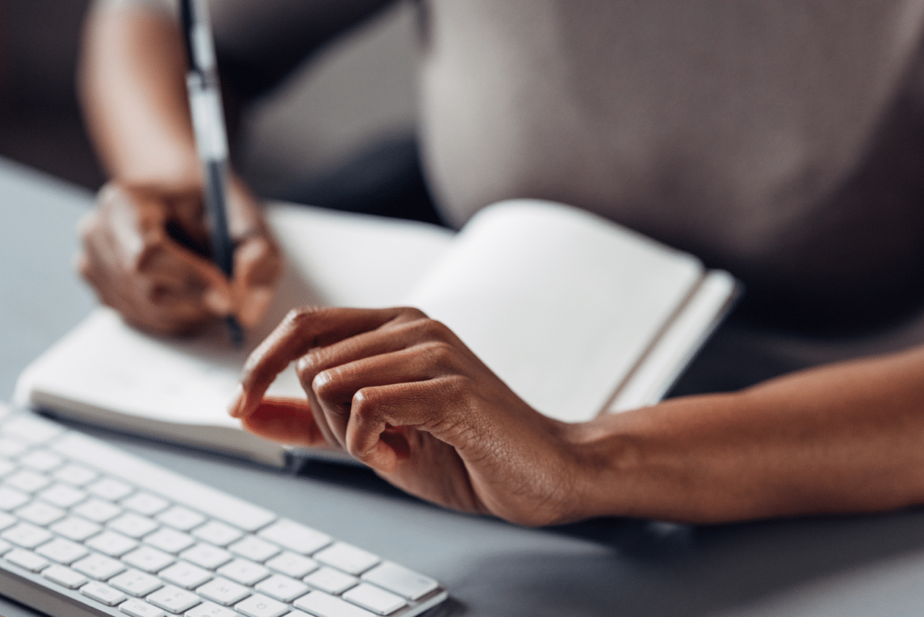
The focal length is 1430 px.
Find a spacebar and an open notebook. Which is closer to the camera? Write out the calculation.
Spacebar: pixel (164, 481), depth ~ 48.6 cm
Open notebook: pixel (475, 283), depth ~ 55.4 cm
Compare the depths: 48.6 < 55.4
Answer: spacebar
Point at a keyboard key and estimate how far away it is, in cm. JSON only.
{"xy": [400, 580], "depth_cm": 44.0}
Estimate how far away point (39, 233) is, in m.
0.70
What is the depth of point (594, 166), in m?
0.69
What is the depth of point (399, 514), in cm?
49.0
